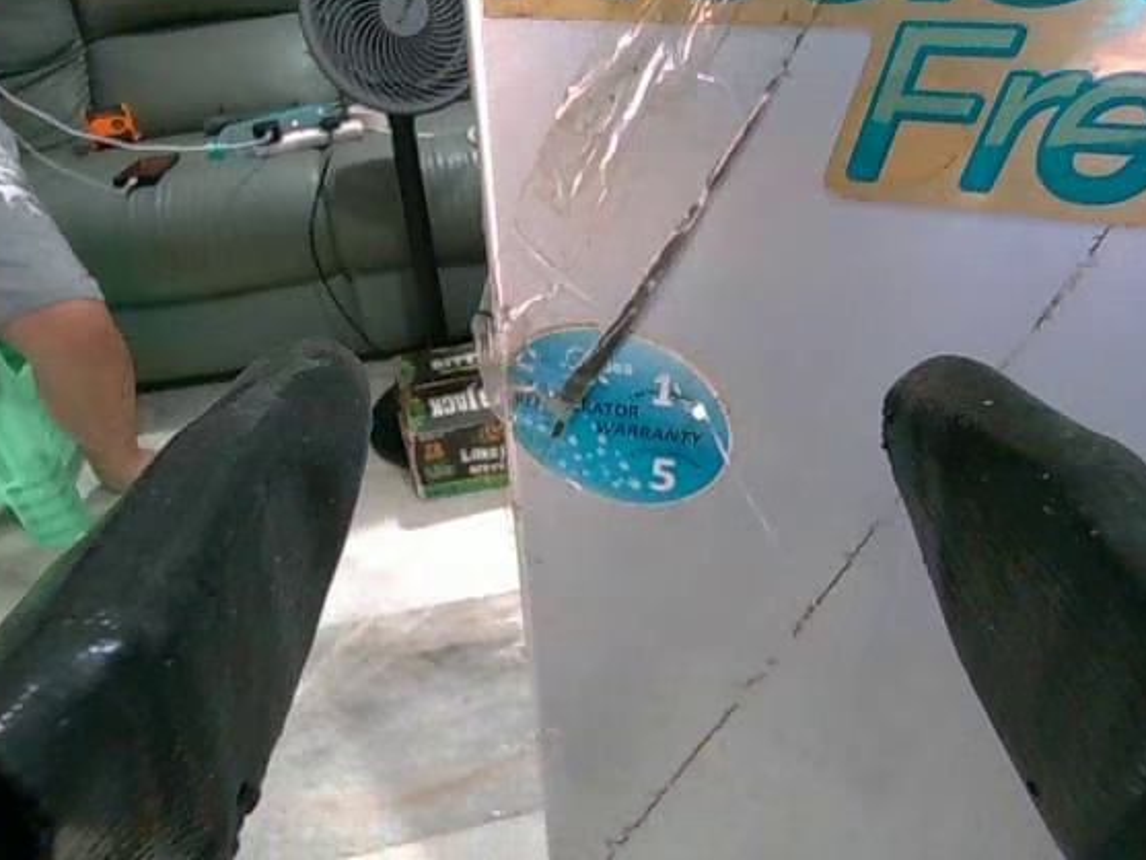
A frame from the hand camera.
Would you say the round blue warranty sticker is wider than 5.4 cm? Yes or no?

Yes.

